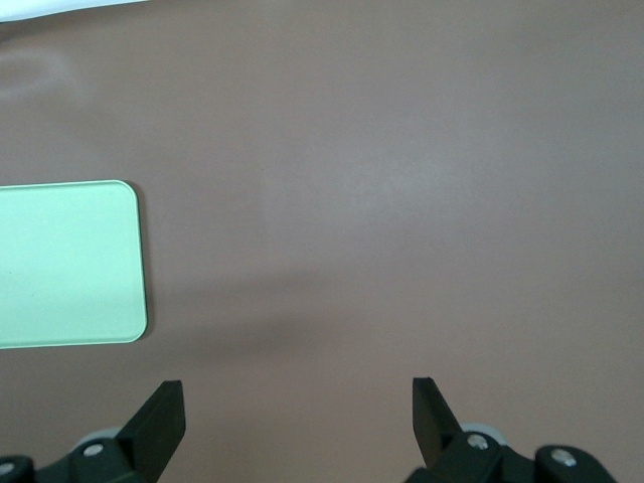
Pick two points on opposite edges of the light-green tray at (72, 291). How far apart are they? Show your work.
Actual size ≈ 26.7 cm
Opposite edges: (66, 183), (73, 344)
Apparent size = √((73 - 66)² + (344 - 183)²) = 161 px
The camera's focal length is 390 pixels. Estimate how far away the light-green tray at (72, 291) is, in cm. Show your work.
Distance from the camera = focal length × actual size / apparent size = 390 × 26.7 / 161 = 64.7 cm
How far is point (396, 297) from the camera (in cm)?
63.3
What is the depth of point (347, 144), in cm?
61.9
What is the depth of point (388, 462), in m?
0.650
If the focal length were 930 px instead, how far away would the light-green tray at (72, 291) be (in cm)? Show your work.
Distance from the camera = focal length × actual size / apparent size = 930 × 26.7 / 161 = 154.2 cm
